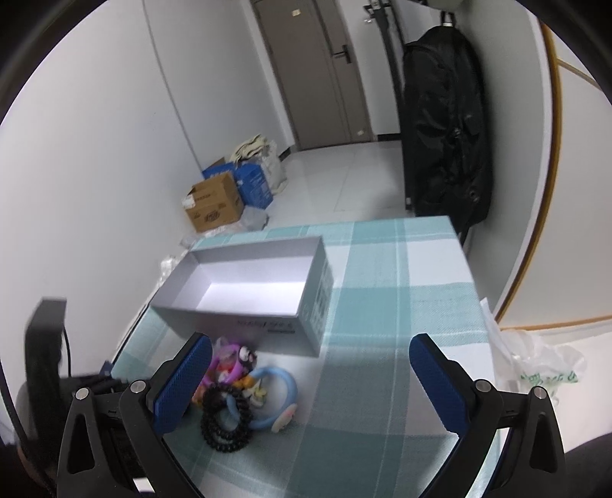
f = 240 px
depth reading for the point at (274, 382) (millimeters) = 186
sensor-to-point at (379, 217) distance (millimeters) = 1077
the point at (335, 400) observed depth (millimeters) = 162
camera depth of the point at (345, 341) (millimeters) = 202
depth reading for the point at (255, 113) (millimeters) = 1703
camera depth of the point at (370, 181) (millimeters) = 1393
